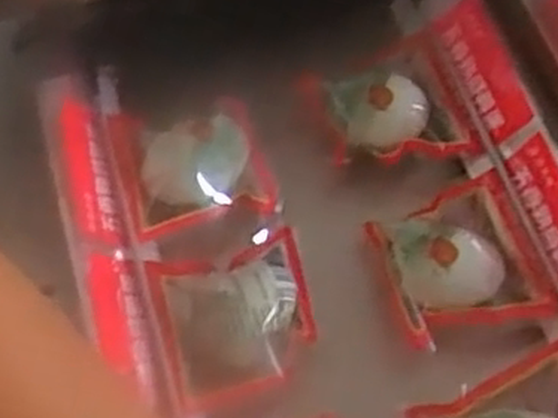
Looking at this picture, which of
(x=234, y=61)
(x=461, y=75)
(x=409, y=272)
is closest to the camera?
(x=409, y=272)

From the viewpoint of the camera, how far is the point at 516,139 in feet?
1.515

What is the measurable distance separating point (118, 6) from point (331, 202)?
216mm

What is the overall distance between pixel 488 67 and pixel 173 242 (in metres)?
0.201

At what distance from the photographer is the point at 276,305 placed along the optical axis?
42.2cm

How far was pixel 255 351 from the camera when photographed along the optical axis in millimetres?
422

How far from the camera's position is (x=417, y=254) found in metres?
0.430

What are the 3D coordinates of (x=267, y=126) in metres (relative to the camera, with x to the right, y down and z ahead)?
(-0.007, -0.050, 0.515)

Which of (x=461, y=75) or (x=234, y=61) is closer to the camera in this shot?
(x=461, y=75)

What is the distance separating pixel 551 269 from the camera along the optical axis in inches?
17.18

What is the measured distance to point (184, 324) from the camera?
42.7 centimetres

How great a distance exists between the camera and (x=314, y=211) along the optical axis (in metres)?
0.498

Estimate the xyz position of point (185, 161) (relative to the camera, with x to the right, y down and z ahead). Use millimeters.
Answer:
(-51, -26, 466)

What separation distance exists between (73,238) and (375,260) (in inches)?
6.35

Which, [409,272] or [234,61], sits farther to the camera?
[234,61]

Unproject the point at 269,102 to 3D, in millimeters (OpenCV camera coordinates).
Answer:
(-6, -65, 525)

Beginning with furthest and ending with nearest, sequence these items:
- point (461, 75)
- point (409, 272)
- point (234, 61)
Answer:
point (234, 61) > point (461, 75) > point (409, 272)

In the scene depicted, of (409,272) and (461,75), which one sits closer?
(409,272)

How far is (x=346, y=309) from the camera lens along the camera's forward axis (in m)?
0.476

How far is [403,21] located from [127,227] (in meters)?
0.213

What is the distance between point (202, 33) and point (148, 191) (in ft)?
0.544

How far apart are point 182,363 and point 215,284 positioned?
4.3cm

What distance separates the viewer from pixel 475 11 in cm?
48.5
